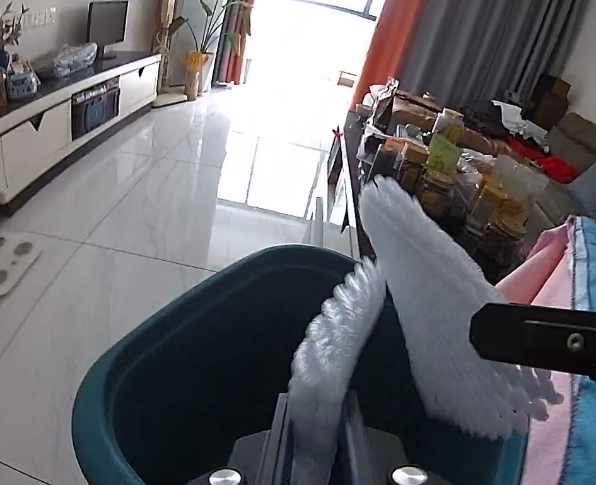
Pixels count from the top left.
What distance separates pixel (87, 299) from the camera (feet)? Answer: 3.3 ft
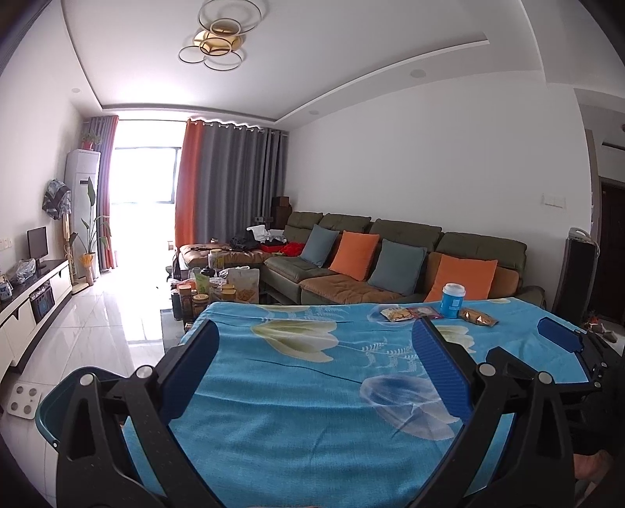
What distance separates pixel (281, 85) from the camera (feet)? Answer: 7.7 ft
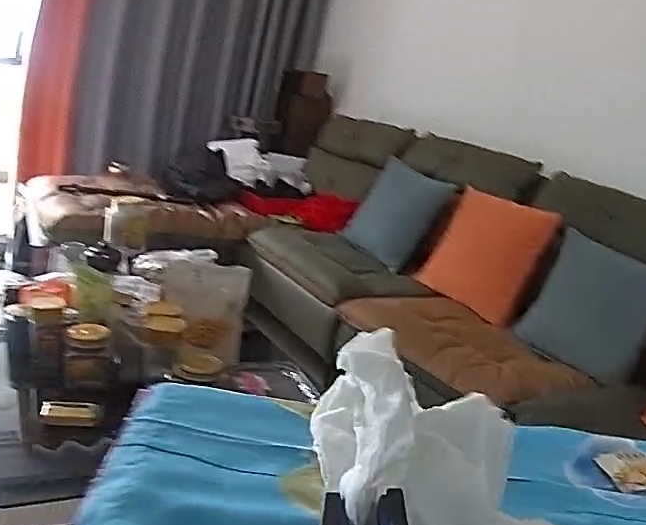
What distance separates pixel (626, 52) from the camera (feet)? Answer: 6.8 ft
